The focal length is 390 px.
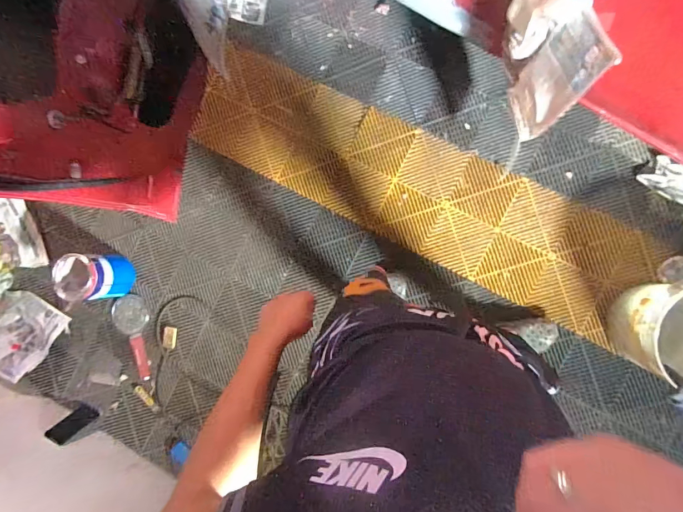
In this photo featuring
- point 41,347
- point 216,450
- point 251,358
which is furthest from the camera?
point 41,347

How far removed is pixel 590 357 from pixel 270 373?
44.83 inches

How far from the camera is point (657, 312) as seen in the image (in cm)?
97.8

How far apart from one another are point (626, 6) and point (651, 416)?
113.4cm

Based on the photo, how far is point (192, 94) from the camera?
101.6 centimetres

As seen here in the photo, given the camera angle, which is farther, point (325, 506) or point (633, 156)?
point (633, 156)

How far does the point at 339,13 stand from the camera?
4.380 feet

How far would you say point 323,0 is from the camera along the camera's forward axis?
4.438 feet

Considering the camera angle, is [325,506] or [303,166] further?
[303,166]

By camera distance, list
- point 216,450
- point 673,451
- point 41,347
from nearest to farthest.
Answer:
1. point 216,450
2. point 673,451
3. point 41,347

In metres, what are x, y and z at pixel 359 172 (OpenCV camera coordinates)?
(0.065, -0.295, 1.366)

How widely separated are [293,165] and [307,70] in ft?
1.08

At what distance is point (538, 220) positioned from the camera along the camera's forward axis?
1.27 metres

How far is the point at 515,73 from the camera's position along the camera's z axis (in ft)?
2.88

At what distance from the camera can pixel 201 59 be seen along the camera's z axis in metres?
1.01

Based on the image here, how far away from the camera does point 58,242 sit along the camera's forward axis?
4.902ft

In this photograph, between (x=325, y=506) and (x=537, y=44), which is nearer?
(x=325, y=506)

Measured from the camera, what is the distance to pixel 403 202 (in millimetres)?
1343

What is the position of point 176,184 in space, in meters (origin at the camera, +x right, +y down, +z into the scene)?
(-0.455, -0.197, 1.079)

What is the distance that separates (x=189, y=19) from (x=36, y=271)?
1.15 meters

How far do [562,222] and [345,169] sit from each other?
0.74 metres

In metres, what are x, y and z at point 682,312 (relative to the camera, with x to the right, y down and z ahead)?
(0.995, 0.166, 1.114)

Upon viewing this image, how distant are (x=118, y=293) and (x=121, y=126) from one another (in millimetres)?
767
